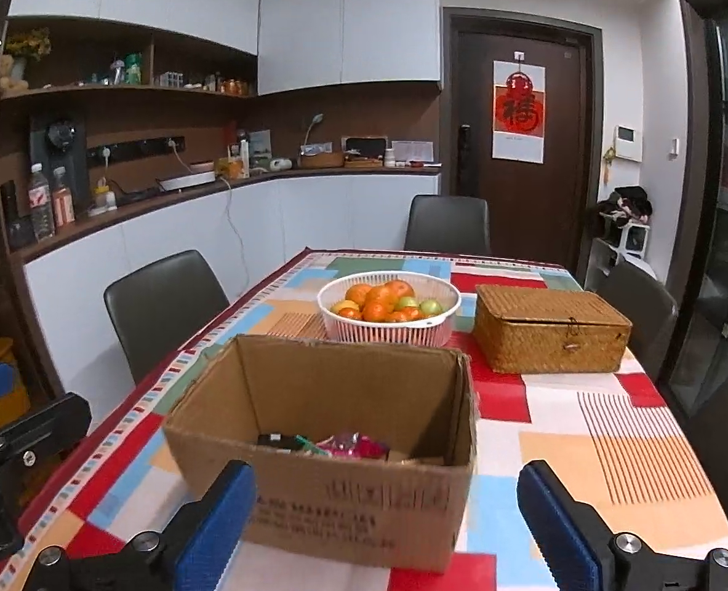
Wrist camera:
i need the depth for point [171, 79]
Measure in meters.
1.507 m
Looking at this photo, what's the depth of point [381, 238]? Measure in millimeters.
2095 mm
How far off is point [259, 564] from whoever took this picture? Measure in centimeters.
27.6 cm
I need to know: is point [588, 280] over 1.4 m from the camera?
yes
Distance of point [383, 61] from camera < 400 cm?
yes
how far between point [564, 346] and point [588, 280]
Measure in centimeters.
193.3 cm
